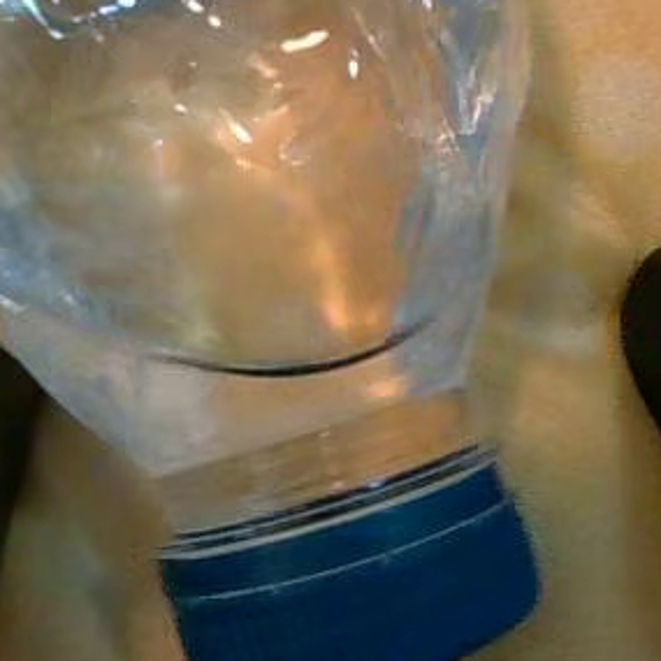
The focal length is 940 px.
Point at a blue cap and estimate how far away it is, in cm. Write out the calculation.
Pixel: (328, 611)
Opposite edges: (185, 643), (529, 547)
Apparent size = sqrt((529 - 185)**2 + (643 - 547)**2) = 357 px
Actual size ~ 2.8 cm
Distance from the camera = focal length * actual size / apparent size = 940 * 2.8 / 357 = 7.4 cm
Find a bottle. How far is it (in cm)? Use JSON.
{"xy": [172, 3], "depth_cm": 7.9}
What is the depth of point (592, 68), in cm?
10.4
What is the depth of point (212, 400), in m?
0.076
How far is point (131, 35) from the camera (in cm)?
7.8
